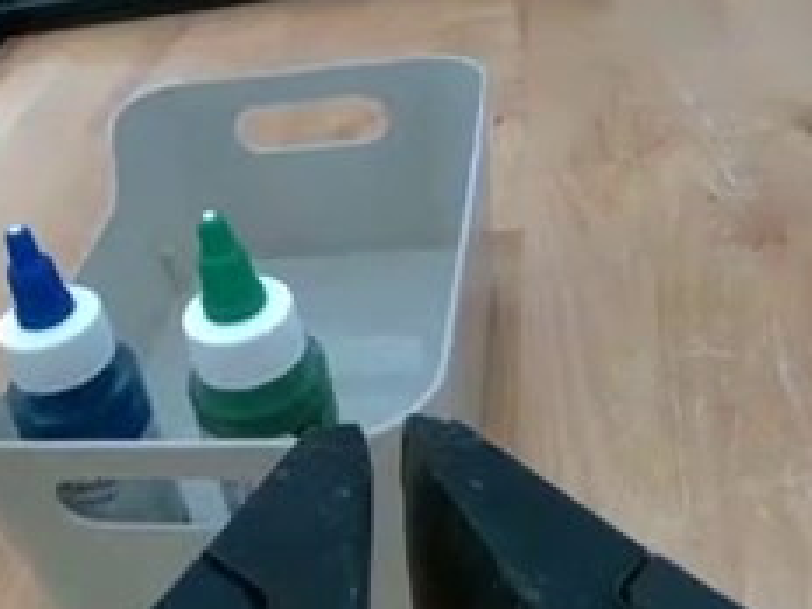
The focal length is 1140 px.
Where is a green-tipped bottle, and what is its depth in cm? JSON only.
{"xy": [264, 393], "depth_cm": 26.6}
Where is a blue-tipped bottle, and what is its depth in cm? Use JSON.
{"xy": [75, 376], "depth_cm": 27.9}
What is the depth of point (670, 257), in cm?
42.2
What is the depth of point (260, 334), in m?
0.261
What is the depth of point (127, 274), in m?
0.436
